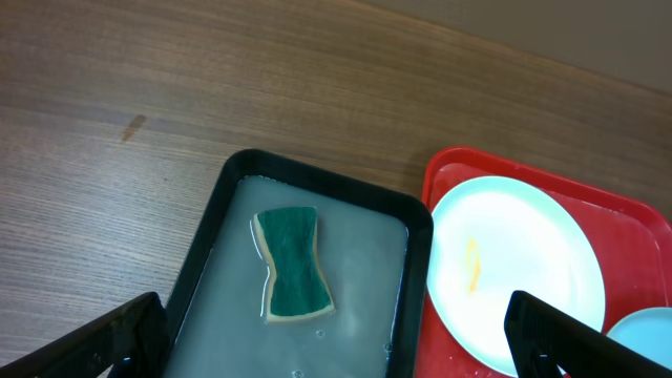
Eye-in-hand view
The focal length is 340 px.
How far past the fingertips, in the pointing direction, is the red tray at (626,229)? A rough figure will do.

25 cm

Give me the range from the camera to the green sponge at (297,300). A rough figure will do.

26 cm

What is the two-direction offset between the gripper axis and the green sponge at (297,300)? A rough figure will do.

left 3 cm, down 12 cm

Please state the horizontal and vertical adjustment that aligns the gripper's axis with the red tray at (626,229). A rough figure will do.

right 33 cm, down 14 cm

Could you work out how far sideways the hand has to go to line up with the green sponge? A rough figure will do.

left 3 cm

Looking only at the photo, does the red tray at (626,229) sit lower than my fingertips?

no

